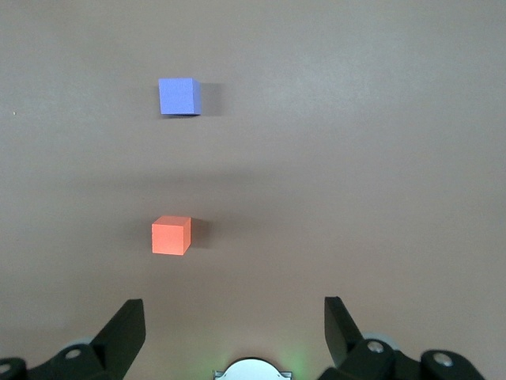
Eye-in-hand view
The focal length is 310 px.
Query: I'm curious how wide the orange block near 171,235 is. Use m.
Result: 0.073 m
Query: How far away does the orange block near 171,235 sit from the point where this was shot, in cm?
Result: 59.5 cm
